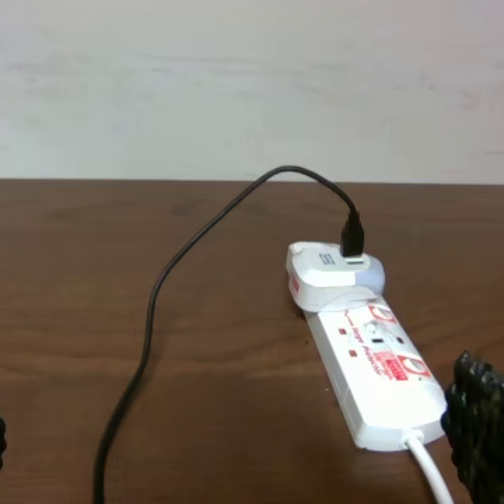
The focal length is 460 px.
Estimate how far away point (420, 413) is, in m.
0.27
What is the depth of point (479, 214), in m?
0.56
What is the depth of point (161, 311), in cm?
38.0
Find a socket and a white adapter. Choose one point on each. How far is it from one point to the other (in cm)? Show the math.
Socket: at (375, 367), depth ≈ 29.6 cm
White adapter: at (329, 269), depth ≈ 33.9 cm
Gap in the image plane ≈ 6.5 cm
Depth gap = 33.9 − 29.6 = 4.3 cm
Total distance = √(gap in the image plane² + depth gap²) = √(6.5² + 4.3²) = 7.8 cm
